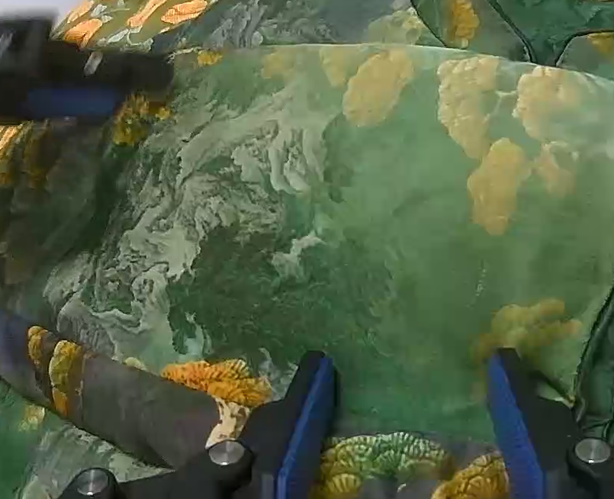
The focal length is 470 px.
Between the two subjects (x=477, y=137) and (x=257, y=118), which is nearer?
(x=477, y=137)

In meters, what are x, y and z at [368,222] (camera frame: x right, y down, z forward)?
(0.016, -0.007, 0.123)

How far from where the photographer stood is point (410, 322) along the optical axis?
11.2 cm

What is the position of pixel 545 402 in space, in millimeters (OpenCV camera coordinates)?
(47, 32, 82)

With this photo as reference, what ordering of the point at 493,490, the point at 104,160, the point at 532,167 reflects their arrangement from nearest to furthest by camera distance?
the point at 493,490 < the point at 532,167 < the point at 104,160

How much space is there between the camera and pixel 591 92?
0.332ft

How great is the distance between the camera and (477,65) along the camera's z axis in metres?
0.116

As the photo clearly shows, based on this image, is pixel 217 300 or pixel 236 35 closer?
pixel 217 300

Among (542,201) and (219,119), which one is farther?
(219,119)

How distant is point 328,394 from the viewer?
4.17 inches

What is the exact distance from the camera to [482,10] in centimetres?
14.0

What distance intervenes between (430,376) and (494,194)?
48 millimetres

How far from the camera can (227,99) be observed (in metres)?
0.163

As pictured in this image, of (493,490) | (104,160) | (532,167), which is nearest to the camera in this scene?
(493,490)

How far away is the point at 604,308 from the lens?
91 millimetres

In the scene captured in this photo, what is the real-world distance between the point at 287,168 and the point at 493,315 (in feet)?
0.243

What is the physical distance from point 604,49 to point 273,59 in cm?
11.5

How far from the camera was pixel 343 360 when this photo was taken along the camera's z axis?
11.7 centimetres

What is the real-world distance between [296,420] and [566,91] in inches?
4.12

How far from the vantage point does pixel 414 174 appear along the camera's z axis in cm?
11.9

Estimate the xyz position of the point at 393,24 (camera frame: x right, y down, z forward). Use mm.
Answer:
(28, -81, 152)

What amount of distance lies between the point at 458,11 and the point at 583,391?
0.131m

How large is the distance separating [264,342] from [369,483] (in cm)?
4.9
